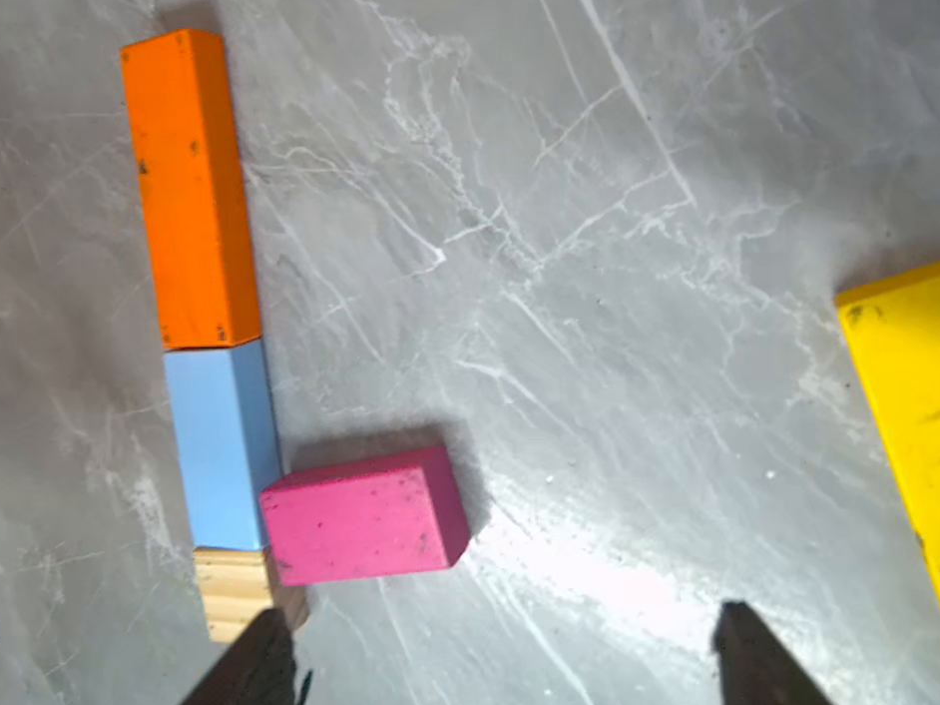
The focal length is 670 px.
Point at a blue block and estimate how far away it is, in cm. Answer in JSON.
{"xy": [219, 403], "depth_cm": 20.7}
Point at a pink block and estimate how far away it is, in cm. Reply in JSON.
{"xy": [358, 519], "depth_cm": 19.3}
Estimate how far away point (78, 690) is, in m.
0.275
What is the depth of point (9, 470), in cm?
27.4
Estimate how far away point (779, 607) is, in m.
0.166
